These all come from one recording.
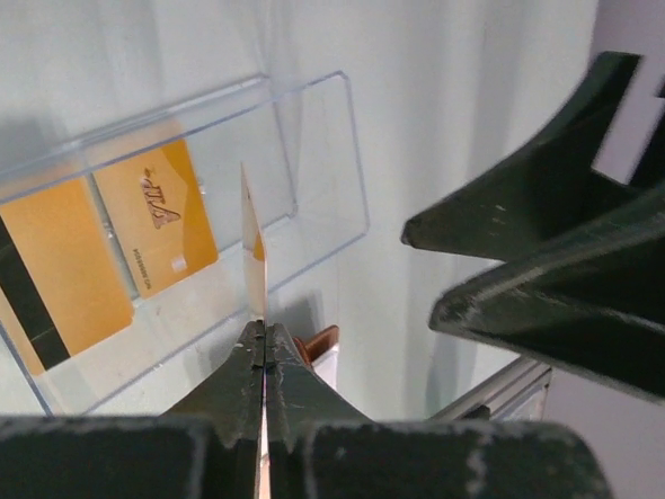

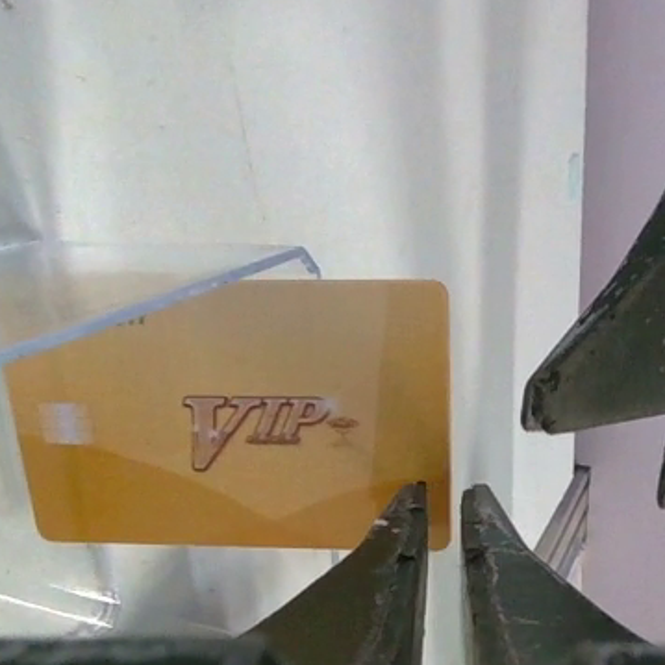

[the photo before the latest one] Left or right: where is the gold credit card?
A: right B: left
B
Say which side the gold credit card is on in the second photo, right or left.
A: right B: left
B
